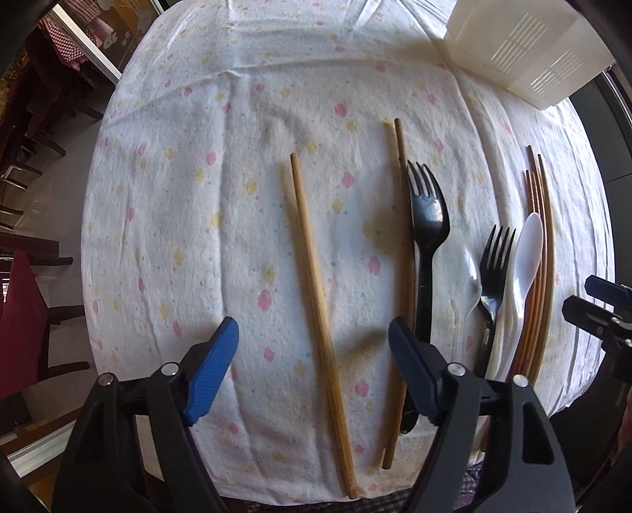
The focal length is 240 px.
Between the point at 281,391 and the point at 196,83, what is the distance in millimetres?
223

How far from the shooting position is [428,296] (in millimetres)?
120

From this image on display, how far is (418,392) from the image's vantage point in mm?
71

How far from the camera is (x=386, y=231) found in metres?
0.127

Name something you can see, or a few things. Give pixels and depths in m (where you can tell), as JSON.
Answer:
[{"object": "large black fork", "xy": [427, 220], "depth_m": 0.116}, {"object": "smaller black fork", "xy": [495, 257], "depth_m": 0.121}, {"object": "single wooden chopstick", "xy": [316, 276], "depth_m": 0.124}, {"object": "clear spoon", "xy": [464, 268]}, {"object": "bench", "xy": [166, 205], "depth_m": 0.130}, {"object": "white spoon", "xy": [527, 248]}]

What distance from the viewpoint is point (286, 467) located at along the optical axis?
11.9cm

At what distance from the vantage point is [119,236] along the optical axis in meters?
0.129

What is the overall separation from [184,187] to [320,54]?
13.9 cm

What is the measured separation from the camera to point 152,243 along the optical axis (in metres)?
0.129

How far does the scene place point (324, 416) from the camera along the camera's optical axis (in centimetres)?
12.1

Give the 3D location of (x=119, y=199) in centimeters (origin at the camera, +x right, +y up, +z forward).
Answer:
(-14.1, 4.4, 13.1)

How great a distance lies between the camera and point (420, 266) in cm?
12.1

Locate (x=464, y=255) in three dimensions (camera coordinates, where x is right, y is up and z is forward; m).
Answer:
(0.090, 0.002, 0.125)

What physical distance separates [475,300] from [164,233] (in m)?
0.194

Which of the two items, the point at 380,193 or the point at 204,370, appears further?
the point at 380,193

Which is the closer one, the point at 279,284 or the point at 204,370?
the point at 204,370

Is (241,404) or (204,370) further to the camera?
(241,404)

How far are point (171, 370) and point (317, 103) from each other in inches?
6.32
